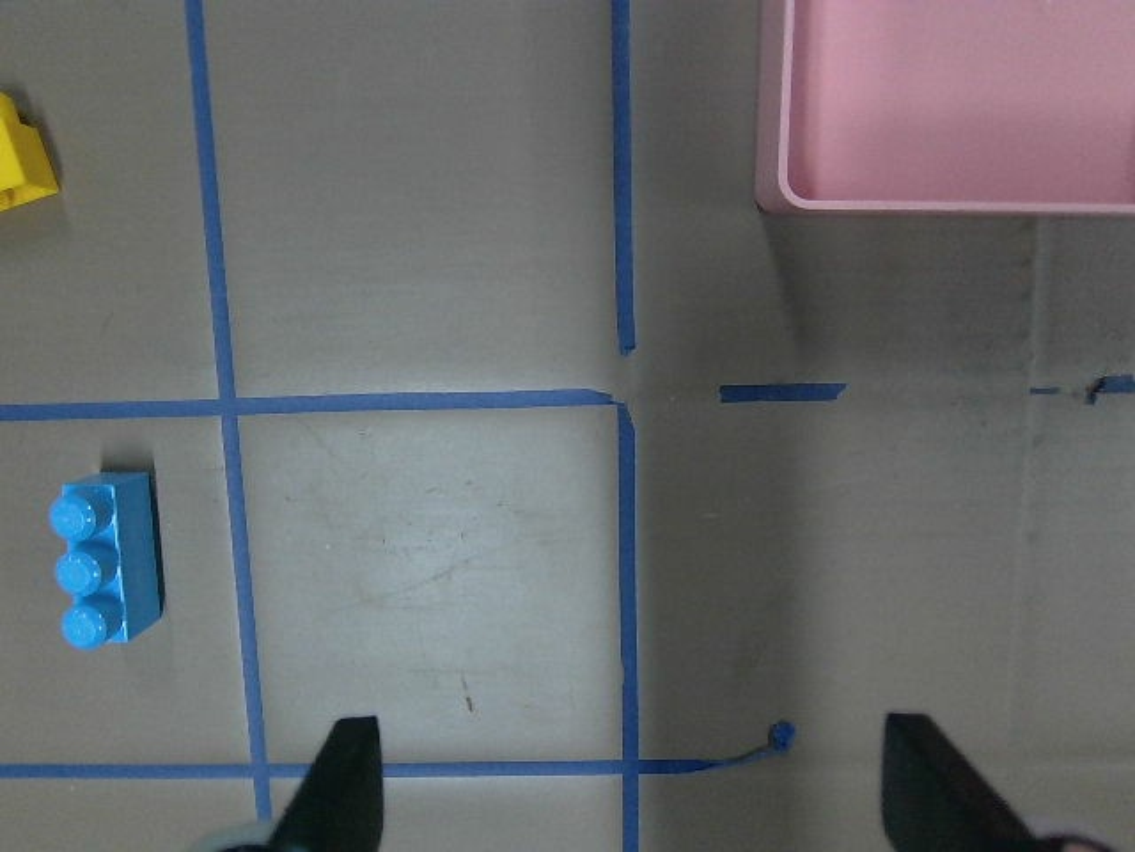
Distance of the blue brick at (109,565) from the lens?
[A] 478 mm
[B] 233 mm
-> A
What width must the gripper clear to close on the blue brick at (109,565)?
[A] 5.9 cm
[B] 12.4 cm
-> A
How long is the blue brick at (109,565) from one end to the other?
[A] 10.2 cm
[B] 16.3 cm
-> A
